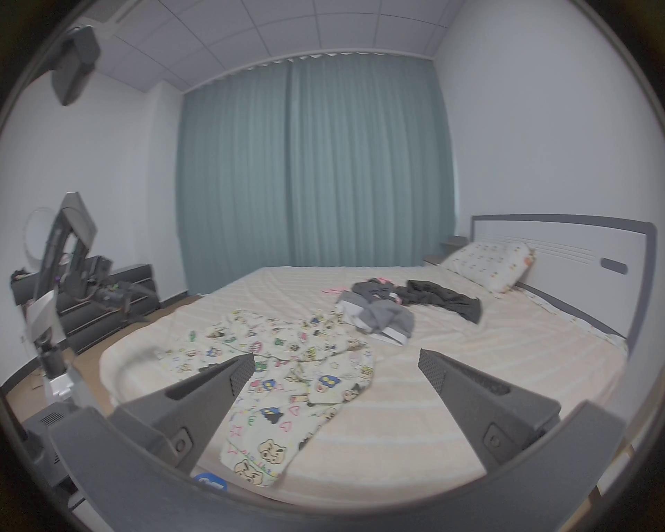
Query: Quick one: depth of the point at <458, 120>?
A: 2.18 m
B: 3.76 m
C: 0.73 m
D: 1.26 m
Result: D
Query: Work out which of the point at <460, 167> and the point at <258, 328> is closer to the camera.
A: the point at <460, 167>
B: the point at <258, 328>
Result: B
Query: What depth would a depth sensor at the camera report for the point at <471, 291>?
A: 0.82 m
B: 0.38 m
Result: A
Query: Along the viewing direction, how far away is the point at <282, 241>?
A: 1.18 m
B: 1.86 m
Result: B
